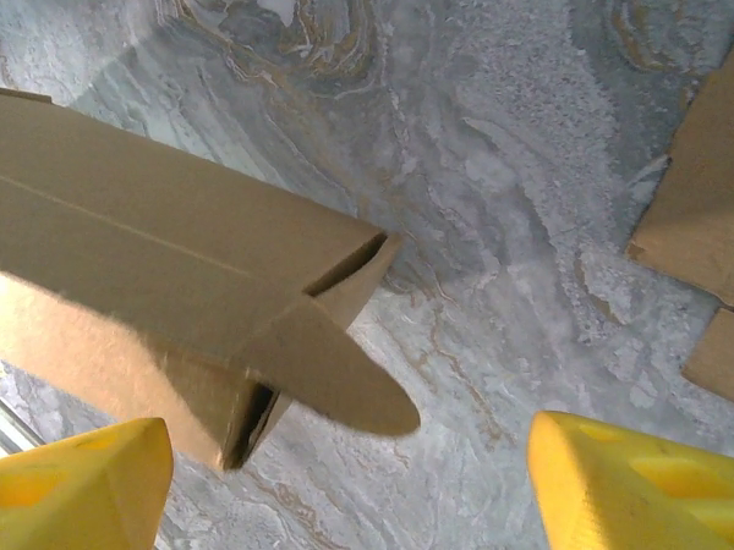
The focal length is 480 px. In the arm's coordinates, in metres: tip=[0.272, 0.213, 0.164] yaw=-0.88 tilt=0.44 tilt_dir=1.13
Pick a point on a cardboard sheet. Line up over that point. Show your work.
Cardboard sheet: pixel (700, 196)
Where the gripper would land: (406, 314)
Gap right in the image ≈ 0.127 m
Gap up in the image ≈ 0.053 m
Image right, in the arm's axes = (cos(yaw), sin(yaw)) = (cos(-0.88), sin(-0.88)) = (0.637, -0.771)
Image up, in the arm's axes = (-sin(yaw), cos(yaw)) = (0.771, 0.637)
Move = gap right × image right + gap up × image up = 0.127 × (0.637, -0.771) + 0.053 × (0.771, 0.637) = (0.122, -0.064) m
Target = tip + move = (0.272, 0.213) + (0.122, -0.064) = (0.394, 0.149) m
Length of the move = √(0.122² + (-0.064)²) = 0.138 m
Lined up already (within 0.02 m)? 0.138 ≥ 0.02, so no
